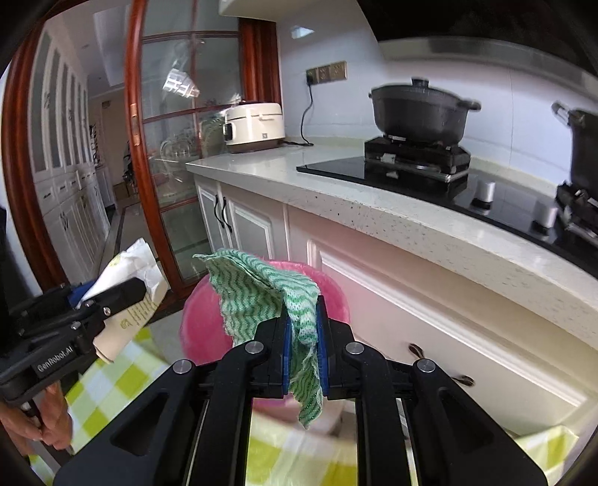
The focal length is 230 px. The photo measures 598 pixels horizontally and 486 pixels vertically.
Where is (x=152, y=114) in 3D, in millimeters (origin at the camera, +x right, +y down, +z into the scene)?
(-756, -676, 855)

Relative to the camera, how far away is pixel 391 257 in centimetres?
28.6

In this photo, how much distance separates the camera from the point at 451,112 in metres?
0.32

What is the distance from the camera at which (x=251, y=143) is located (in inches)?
36.52

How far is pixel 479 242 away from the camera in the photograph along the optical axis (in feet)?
0.56

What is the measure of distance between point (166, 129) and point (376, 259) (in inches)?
47.30

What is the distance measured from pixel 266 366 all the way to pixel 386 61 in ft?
3.22

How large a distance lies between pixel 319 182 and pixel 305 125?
888 mm

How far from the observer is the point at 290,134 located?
1.19m

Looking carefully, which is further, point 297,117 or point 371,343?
point 297,117

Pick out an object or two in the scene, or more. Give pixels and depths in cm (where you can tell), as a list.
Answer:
- limp green wavy cloth [262, 295]
- pink-lined bin [329, 288]: 35.1 cm

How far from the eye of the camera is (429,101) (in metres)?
0.32

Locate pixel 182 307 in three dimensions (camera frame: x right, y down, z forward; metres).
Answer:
(-0.727, 0.372, 1.252)

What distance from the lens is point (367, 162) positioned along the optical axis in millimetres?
473

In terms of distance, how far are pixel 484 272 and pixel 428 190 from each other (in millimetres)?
170

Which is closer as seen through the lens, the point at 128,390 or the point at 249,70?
the point at 128,390

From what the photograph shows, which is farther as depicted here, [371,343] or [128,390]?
[371,343]

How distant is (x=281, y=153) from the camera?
77.4cm
